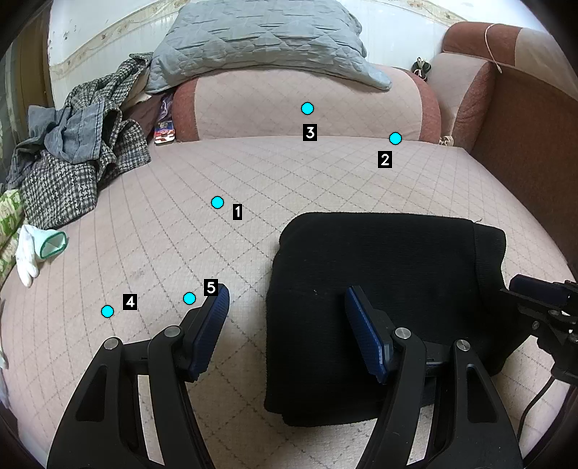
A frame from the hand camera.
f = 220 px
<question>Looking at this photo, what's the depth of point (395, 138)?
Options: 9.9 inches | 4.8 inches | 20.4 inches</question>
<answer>20.4 inches</answer>
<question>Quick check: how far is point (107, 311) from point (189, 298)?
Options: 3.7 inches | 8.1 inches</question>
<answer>3.7 inches</answer>
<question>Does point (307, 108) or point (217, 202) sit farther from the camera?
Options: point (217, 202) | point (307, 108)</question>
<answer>point (307, 108)</answer>
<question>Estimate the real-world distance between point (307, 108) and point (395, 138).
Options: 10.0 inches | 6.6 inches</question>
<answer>10.0 inches</answer>
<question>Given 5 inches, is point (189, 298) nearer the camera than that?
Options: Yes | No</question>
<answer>No</answer>
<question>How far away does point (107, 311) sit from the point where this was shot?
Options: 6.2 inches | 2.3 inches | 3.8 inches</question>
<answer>6.2 inches</answer>
